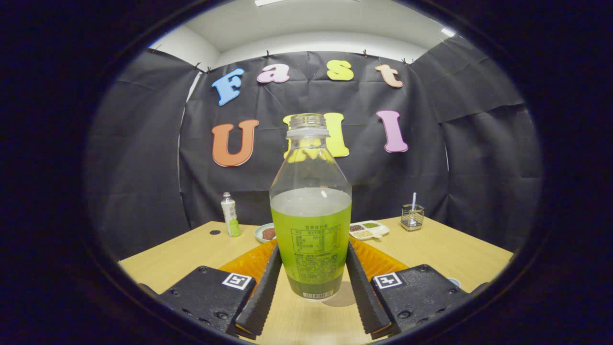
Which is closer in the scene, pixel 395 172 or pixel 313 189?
pixel 313 189

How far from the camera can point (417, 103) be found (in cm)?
76.7

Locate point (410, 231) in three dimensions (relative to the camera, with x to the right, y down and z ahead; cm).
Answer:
(37.2, 24.0, 45.0)

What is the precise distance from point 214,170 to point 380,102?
3.601 feet

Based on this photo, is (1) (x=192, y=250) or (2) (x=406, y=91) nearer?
(1) (x=192, y=250)

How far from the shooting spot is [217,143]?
0.767 m

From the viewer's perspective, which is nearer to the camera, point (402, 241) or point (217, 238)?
point (402, 241)

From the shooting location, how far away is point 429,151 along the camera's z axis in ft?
2.460

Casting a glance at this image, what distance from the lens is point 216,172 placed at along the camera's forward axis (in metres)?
0.754

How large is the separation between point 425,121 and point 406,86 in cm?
35.2

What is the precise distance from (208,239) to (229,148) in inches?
22.11

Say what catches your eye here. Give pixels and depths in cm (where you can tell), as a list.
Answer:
- small dark disc (215, 232): 55.9 cm
- pale dish (266, 232): 55.8 cm
- divided white tray (368, 230): 52.2 cm
- small glass holder (412, 216)
- table (431, 254)
- small white-and-green bottle (230, 214): 53.2 cm

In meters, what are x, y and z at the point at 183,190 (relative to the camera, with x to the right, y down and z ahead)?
(-0.795, 0.105, 0.704)

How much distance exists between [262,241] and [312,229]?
1.563ft

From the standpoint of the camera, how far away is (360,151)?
76.9cm

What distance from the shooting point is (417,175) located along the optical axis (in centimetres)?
75.3

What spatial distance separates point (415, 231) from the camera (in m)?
0.437

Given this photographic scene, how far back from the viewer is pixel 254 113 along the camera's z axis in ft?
2.625
